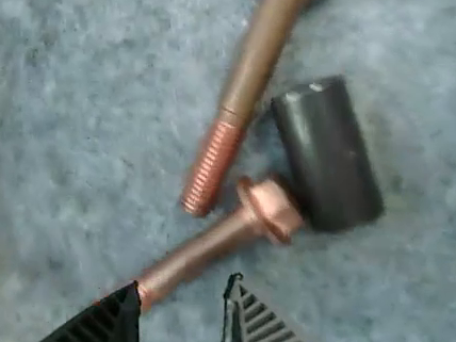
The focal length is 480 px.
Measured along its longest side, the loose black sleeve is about 3.5 cm.
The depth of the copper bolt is 12.7 cm.
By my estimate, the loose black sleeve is 11.1 cm from the camera.
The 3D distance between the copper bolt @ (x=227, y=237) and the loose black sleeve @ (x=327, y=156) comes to 3.3 cm.
